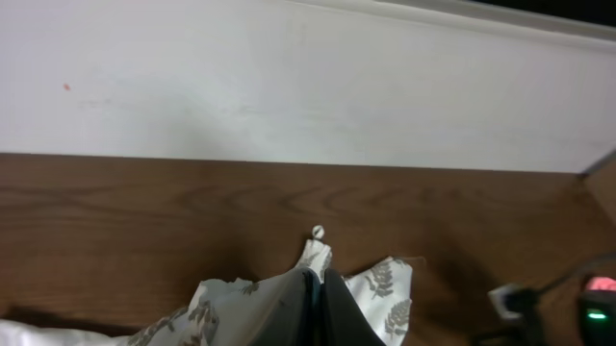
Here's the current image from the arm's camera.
Looking through the camera, pixel x=188, y=129 is about 58.9 cm away.
The range offset of pixel x=423, y=151 beyond pixel x=293, y=75 is 21.6 cm.
Pixel x=423, y=151 and pixel x=573, y=230 sit about 43.6 cm from each other.
Going straight from pixel x=188, y=129 to pixel x=569, y=90 covers 77.3 cm.
The camera's distance to pixel x=64, y=308 comes out to 45.4 cm.
Relative to the camera, pixel x=462, y=280 sits at a depth of 62.2 cm.
The camera's distance to pixel x=573, y=230 comes out to 77.2 cm.
